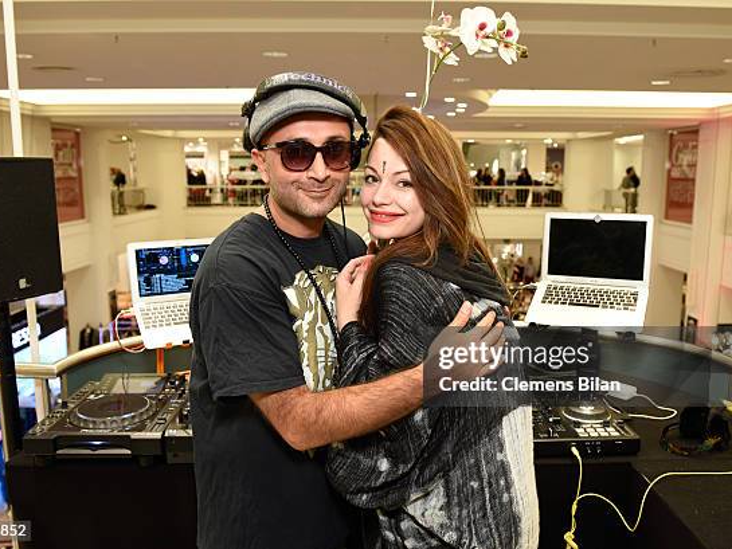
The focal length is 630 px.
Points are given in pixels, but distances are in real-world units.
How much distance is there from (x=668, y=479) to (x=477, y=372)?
1.01 m

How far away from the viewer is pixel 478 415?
125cm

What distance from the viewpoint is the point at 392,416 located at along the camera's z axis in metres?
1.18

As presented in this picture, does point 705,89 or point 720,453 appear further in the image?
point 705,89

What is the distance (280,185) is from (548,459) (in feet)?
4.12

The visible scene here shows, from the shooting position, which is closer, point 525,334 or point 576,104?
point 525,334

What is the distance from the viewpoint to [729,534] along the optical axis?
159 cm

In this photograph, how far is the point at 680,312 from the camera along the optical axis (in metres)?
12.0

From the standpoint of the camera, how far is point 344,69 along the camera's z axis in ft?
16.9

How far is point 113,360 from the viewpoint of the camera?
9.54ft

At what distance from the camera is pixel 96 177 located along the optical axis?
1045cm

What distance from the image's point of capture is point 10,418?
223 cm

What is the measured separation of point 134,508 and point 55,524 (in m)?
0.27

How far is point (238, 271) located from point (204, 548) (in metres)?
0.64

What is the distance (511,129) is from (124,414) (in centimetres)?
1100

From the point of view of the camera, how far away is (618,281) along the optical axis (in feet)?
9.58

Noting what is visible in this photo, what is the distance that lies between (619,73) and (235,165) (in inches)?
489

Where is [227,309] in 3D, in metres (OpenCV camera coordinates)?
(-0.26, 0.07, 1.20)

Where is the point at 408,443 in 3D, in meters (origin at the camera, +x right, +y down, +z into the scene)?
(0.08, 0.33, 1.25)

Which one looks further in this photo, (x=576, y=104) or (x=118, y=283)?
(x=118, y=283)

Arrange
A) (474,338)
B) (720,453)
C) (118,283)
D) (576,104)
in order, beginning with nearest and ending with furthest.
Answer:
(474,338) → (720,453) → (576,104) → (118,283)

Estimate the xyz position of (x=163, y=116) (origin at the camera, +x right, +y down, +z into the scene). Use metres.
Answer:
(-2.85, -2.22, 8.81)

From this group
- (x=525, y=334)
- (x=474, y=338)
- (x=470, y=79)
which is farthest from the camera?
(x=470, y=79)
